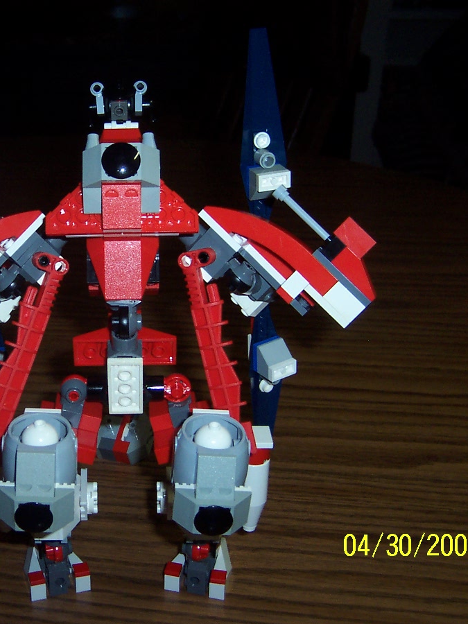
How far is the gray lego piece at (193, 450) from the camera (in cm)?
36.8
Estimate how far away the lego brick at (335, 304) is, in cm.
37.8
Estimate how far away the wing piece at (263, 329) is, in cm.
45.5
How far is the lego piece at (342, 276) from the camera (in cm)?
37.8
